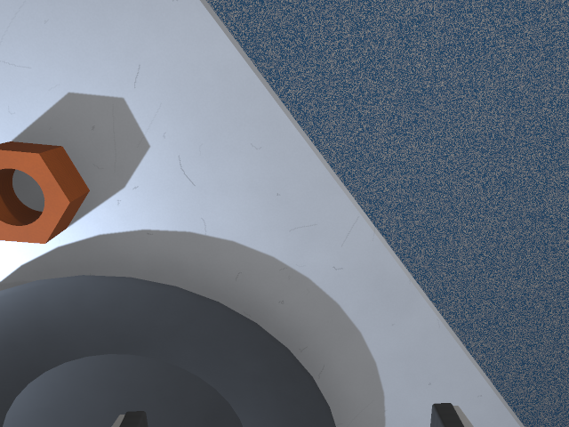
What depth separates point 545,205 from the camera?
1.11 meters

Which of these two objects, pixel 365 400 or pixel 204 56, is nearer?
pixel 204 56

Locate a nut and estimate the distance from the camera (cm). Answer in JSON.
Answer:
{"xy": [53, 183], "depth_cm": 16.9}

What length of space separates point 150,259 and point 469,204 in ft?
3.47

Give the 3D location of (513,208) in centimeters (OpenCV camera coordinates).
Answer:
(60.9, -1.3, 111.2)

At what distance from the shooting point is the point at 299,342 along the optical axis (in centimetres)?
21.9

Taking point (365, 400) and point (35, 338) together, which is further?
point (365, 400)

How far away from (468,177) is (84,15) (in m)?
1.07

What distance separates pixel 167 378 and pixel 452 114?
1.00 m

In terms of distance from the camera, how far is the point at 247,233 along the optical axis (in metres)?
0.20

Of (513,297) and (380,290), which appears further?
(513,297)

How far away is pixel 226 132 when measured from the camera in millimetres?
186

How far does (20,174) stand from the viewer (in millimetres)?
188

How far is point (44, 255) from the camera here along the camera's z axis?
20.0cm

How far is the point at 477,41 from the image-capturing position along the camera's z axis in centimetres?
98.4

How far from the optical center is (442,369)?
8.96 inches

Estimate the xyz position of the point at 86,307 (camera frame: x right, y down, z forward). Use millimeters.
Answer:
(-92, 43, 194)

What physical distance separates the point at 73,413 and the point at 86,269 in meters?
0.08
